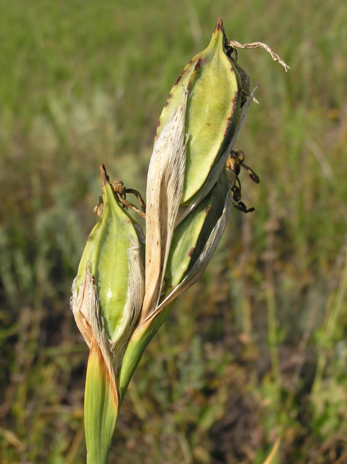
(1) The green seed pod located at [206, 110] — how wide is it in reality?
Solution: around 0.018 m
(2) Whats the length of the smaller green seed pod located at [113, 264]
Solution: around 0.047 m
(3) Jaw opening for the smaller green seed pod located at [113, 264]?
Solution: around 0.017 m
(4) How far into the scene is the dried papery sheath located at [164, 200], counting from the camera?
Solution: around 0.154 m
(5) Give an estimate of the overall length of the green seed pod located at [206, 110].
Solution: around 0.047 m
